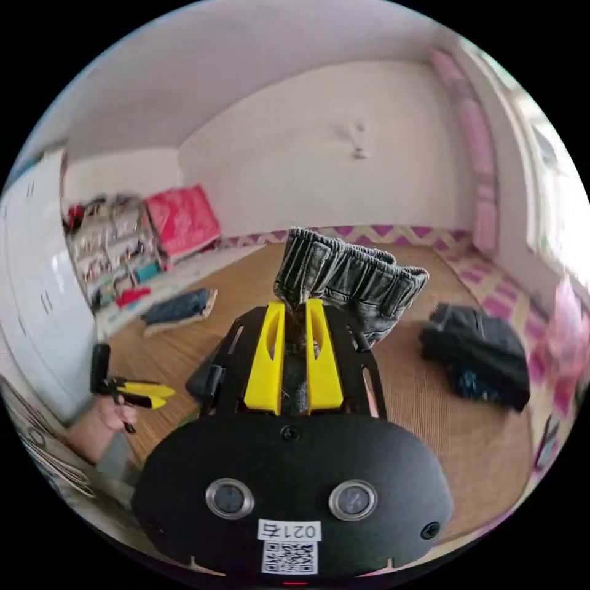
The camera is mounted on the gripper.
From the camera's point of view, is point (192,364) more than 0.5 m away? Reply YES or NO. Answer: YES
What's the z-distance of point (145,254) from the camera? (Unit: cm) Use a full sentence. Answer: Point (145,254) is at a depth of 210.6 cm.
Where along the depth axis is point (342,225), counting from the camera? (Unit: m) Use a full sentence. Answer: The camera sees point (342,225) at a depth of 2.035 m.
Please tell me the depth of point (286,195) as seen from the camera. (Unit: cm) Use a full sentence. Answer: Seen from the camera, point (286,195) lies at a depth of 211.8 cm.
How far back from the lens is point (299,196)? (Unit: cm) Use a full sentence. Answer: Point (299,196) appears at a camera distance of 207.0 cm.
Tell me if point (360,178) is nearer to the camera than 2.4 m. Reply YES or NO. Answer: YES
